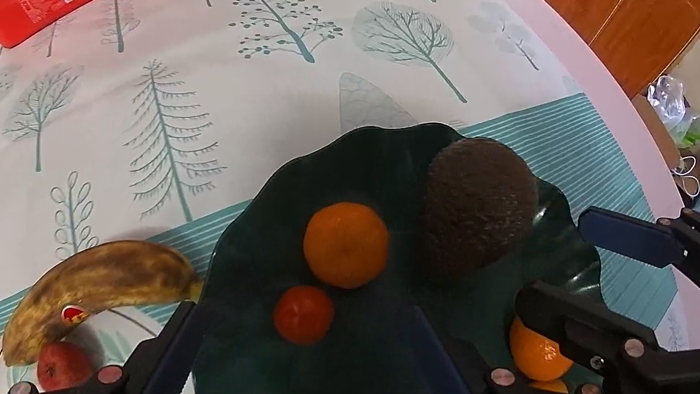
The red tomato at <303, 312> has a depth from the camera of 14.2 centimeters.
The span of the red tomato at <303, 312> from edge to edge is 2.5 centimeters.
